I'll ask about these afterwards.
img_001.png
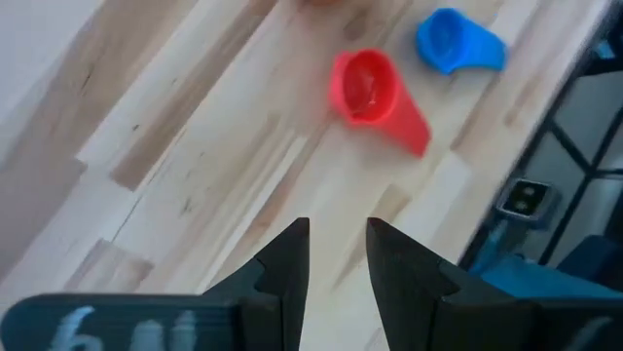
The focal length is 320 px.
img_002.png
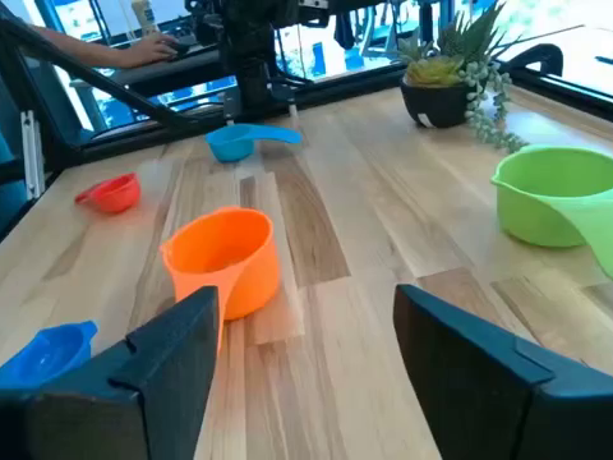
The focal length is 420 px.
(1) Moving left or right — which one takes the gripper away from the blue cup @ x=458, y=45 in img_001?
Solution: left
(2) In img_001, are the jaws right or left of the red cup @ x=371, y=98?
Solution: left
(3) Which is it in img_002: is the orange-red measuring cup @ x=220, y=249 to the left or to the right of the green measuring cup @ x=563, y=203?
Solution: left
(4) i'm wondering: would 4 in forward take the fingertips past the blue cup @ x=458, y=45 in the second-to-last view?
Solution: no
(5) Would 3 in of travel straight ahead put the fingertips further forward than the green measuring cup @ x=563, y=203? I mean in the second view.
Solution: no
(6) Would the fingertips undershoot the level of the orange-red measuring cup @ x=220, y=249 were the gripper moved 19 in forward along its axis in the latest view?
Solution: no
